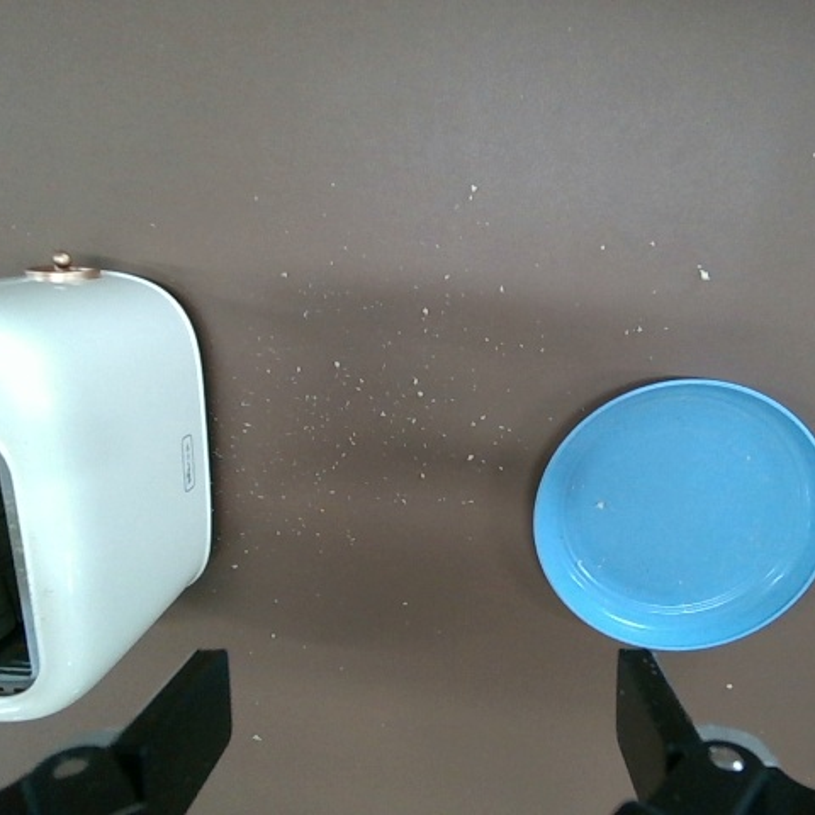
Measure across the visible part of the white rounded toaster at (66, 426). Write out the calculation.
Physical span ≈ 24.0 cm
Endpoints: (66, 269), (66, 707)
Apparent span = 707 − 269 = 438 px
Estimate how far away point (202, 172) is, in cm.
41.1
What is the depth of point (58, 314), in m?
0.324
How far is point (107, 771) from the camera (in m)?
0.102
